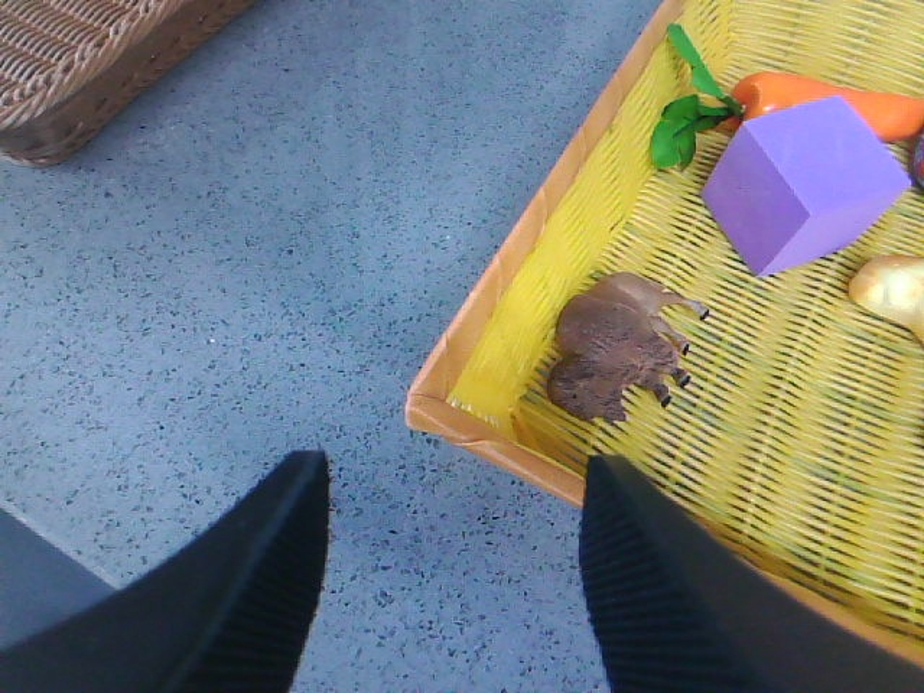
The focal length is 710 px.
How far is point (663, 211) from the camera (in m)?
0.39
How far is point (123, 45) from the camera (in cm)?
38.0
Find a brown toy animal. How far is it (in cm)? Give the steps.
Pixel: (617, 342)
Edges: (557, 332), (680, 367)
Apparent size = √((680 − 557)² + (367 − 332)²) = 128 px
True size ≈ 5.6 cm
Depth = focal length × true size / apparent size = 710 × 5.6 / 128 = 31.1 cm
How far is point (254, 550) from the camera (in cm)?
8.1
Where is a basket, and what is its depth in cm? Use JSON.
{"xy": [790, 446], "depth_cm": 32.4}
